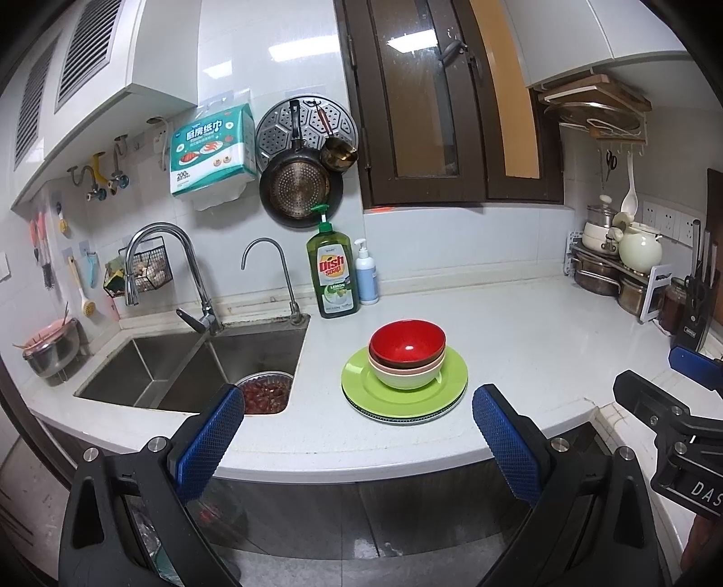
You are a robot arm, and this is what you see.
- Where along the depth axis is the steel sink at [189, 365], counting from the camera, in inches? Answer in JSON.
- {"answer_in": 25.1}
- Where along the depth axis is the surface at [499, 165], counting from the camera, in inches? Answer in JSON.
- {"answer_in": 28.7}
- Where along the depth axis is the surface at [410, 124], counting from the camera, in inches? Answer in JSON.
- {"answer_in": 26.7}
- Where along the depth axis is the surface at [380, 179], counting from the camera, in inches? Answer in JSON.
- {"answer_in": 29.5}
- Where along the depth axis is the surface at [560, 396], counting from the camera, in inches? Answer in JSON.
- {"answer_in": 14.2}
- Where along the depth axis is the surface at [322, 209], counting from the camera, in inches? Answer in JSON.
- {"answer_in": 25.5}
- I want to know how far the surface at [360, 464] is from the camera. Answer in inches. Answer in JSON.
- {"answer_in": 13.0}
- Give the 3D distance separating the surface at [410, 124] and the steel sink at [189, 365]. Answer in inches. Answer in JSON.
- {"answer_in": 36.3}
